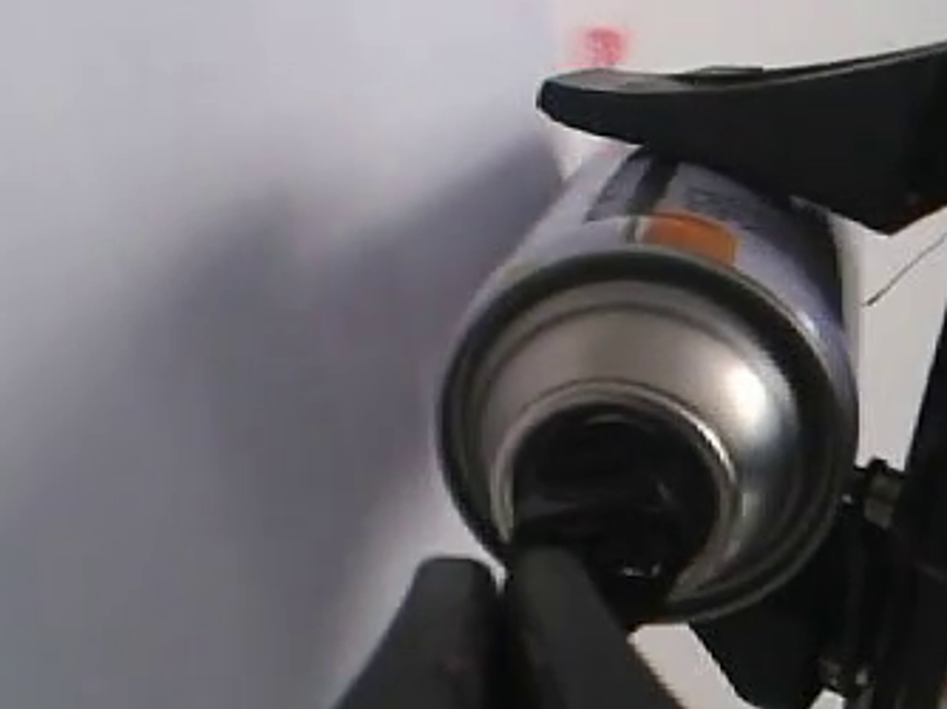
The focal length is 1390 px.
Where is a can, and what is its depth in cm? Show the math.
Pixel: (650, 375)
Edges: (466, 322), (853, 462)
Size in the image = sqrt((853 - 466)^2 + (462 - 322)^2) = 412 px
Actual size ≈ 6.0 cm
Distance = focal length * actual size / size in the image = 1390 * 6.0 / 412 = 20.2 cm
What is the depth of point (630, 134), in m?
0.238
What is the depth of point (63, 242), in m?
0.238
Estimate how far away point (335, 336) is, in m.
0.289
